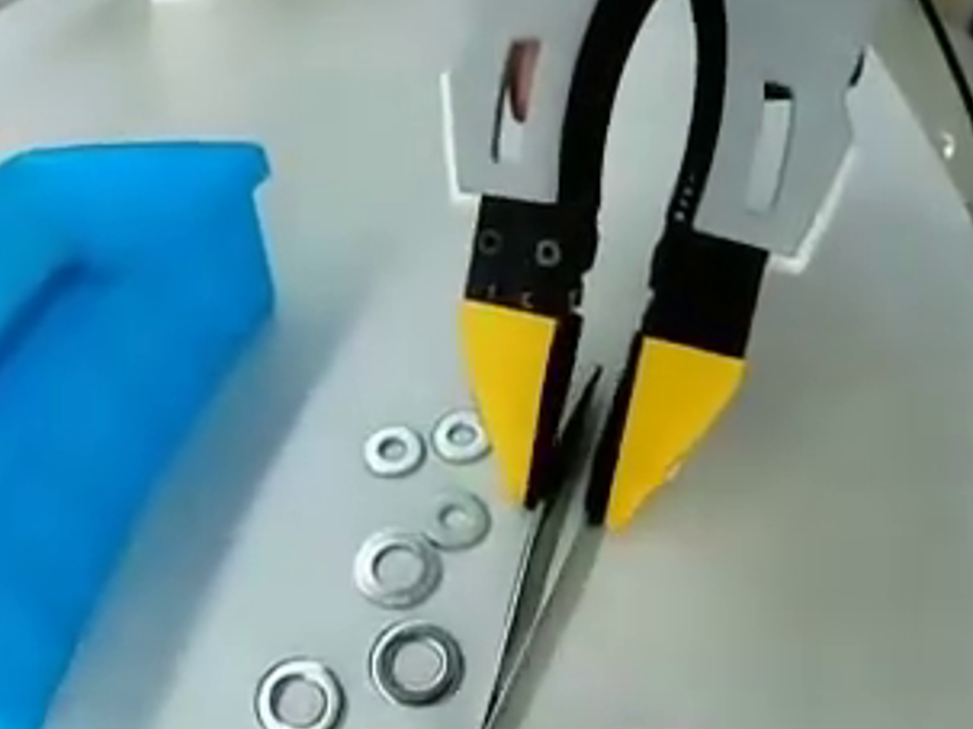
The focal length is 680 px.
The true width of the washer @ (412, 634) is 2 cm.
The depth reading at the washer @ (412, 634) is 14 cm.
